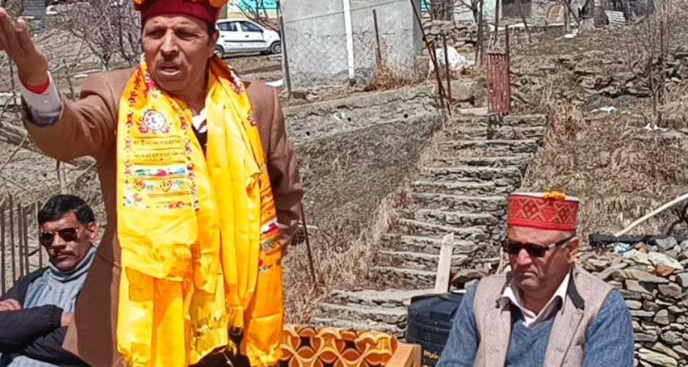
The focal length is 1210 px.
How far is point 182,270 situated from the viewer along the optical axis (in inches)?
118

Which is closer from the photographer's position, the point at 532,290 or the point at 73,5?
the point at 532,290

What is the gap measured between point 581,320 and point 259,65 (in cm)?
2079

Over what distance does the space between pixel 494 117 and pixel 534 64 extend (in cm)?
169

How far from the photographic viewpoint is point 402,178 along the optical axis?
15.7 metres

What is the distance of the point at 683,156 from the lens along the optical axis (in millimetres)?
13402

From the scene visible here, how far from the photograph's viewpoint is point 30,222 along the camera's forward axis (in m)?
13.5

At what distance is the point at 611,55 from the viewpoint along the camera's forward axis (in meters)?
16.7

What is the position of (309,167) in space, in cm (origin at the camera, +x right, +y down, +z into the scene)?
(-44, -21, 1581)

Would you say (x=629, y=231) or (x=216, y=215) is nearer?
(x=216, y=215)

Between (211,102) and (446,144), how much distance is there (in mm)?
12384

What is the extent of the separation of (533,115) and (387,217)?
2304mm

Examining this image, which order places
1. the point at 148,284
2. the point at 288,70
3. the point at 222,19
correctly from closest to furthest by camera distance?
1. the point at 148,284
2. the point at 288,70
3. the point at 222,19

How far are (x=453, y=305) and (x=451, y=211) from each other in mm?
6598

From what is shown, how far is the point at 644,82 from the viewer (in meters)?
15.9

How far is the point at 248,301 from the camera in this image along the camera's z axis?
3.17m

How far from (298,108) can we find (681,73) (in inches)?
200

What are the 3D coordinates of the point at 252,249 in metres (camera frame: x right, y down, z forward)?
(-0.24, 0.17, 3.14)

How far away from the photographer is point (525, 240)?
3415 mm

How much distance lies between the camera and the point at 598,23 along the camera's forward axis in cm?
2454

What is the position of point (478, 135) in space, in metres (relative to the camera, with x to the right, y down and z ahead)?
(1.69, -0.61, 15.27)

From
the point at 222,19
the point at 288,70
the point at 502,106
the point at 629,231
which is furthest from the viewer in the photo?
the point at 222,19

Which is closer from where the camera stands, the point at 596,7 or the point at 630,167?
the point at 630,167
